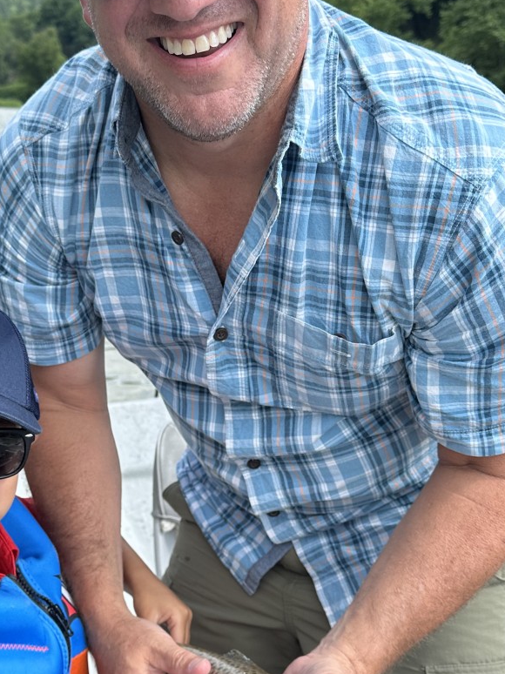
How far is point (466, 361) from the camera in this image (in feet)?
6.74

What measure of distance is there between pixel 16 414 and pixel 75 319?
0.70 metres

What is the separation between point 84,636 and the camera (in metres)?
2.16

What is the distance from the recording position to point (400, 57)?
2.13 meters

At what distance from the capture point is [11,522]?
2118 mm

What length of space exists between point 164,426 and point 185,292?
1985 mm

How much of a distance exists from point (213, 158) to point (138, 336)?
0.46 m

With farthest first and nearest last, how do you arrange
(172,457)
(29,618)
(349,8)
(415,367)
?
(349,8) → (172,457) → (415,367) → (29,618)

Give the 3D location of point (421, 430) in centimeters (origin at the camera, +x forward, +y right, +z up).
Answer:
(235, 38, -21)

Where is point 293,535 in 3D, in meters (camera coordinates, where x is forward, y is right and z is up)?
(2.39, 0.10, -0.46)

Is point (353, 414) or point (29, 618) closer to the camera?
point (29, 618)

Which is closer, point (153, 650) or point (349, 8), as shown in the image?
point (153, 650)

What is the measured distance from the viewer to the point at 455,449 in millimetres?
2118

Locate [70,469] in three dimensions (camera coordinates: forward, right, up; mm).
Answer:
(2466, -441, -323)

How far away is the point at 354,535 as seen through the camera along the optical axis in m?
2.36

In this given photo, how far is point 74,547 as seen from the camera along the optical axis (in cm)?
238

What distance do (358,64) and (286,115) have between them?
0.57ft

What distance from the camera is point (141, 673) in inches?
79.8

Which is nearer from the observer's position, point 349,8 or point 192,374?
point 192,374

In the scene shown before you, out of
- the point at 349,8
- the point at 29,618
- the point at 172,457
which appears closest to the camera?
the point at 29,618

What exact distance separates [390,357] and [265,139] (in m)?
0.51

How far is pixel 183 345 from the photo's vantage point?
7.64 ft

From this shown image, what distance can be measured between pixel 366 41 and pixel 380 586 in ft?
3.66
